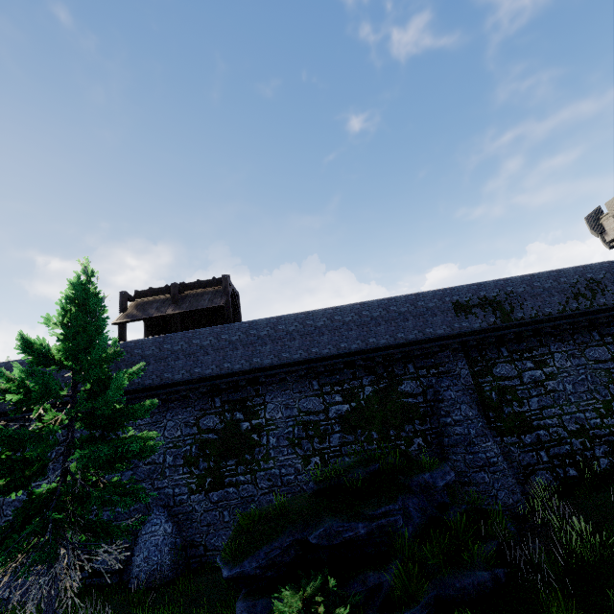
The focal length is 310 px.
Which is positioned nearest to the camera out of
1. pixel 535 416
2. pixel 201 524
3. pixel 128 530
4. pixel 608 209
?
pixel 128 530

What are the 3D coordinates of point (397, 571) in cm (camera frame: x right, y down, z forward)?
(230, 671, 779)

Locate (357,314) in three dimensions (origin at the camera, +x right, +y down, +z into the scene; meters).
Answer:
(2.67, 0.38, 16.28)

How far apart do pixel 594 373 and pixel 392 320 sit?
34.1 ft

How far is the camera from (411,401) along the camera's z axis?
603 inches

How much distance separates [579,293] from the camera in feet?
53.8

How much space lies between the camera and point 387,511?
29.7 ft

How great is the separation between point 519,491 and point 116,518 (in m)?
17.7

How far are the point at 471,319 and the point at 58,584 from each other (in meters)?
22.6

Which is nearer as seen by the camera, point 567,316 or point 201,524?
point 201,524

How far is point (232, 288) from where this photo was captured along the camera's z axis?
758 inches

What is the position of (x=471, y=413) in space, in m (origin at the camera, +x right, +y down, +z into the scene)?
(7.61, 4.95, 14.20)

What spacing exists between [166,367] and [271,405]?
222 inches

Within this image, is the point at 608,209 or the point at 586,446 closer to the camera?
the point at 586,446

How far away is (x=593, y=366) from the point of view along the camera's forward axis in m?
15.7

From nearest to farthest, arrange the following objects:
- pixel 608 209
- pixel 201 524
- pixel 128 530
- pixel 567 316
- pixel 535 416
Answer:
pixel 128 530, pixel 201 524, pixel 535 416, pixel 567 316, pixel 608 209

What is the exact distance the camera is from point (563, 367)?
1568cm

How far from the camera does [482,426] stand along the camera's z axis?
1391cm

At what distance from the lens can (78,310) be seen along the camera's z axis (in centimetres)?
938

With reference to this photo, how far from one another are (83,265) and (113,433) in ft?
17.7

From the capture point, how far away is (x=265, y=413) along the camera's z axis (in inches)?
601

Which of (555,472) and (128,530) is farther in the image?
(555,472)

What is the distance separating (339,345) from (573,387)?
38.9ft
